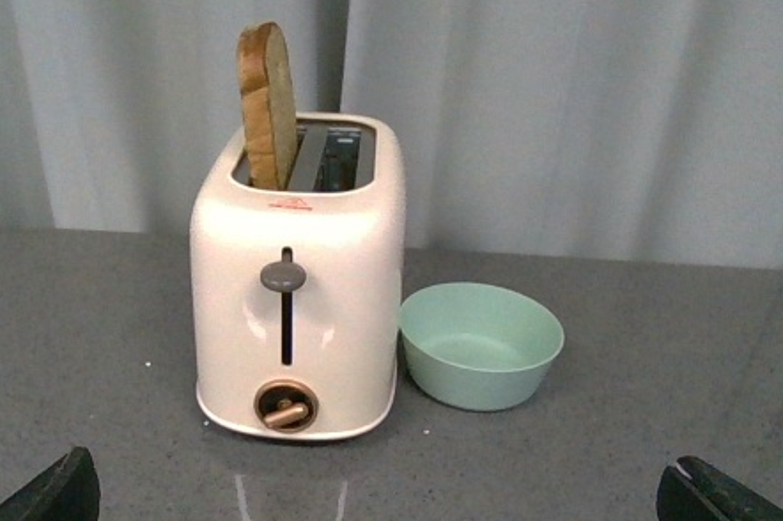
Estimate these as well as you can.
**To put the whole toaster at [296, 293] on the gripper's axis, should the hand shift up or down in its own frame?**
Down.

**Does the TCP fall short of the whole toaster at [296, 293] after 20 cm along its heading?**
Yes.

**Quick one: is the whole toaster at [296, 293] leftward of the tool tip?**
Yes.

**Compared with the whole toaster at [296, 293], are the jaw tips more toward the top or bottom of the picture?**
Bottom.

